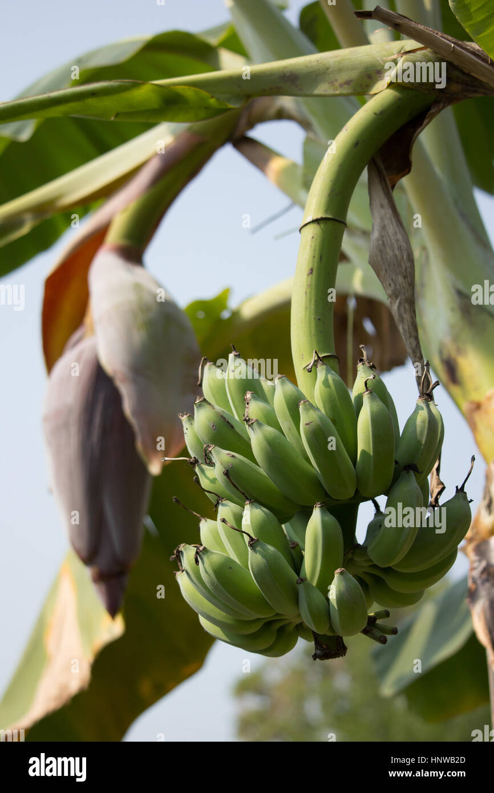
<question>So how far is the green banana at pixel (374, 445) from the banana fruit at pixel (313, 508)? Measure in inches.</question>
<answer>3 inches.</answer>
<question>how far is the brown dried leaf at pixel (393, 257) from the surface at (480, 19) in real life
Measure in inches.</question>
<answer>10 inches.</answer>
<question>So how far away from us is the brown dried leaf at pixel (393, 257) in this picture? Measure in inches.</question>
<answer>42 inches.</answer>
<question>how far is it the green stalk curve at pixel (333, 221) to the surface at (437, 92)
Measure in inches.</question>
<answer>8 inches.</answer>
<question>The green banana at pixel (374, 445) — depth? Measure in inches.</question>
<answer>37 inches.</answer>
